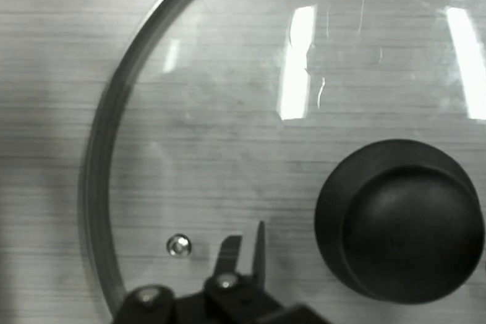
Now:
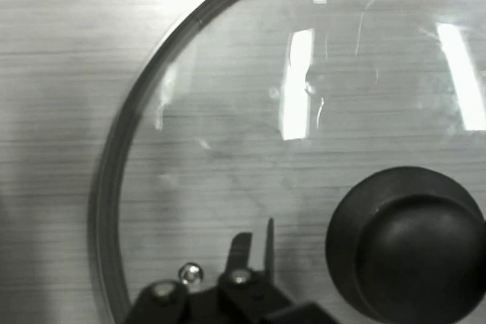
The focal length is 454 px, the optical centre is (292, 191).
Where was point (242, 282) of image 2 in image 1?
on the gripper
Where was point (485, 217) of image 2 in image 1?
[481, 205]
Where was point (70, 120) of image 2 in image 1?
[61, 84]
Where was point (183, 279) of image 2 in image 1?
[171, 250]
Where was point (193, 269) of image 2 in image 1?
[182, 241]
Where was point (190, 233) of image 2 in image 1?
[179, 206]
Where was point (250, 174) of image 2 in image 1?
[242, 149]
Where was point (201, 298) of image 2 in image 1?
on the gripper
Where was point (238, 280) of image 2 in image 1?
on the gripper
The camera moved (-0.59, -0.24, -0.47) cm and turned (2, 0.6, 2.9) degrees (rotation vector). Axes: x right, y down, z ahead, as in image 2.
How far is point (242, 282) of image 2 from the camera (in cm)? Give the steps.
Same point in image 1: it moves with the camera, so can't triangulate
Depth by eye ≈ 11.8 cm
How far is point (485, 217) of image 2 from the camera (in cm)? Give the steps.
Same point in image 1: (481, 205)
Lens distortion: small
Corrected for the turn = (481, 205) rotated by (-2, -0.6, -2.9) degrees = (477, 211)
Disparity in x = 477 - 485 = -8 px, too small to triangulate
Depth by eye ≈ 20.7 cm
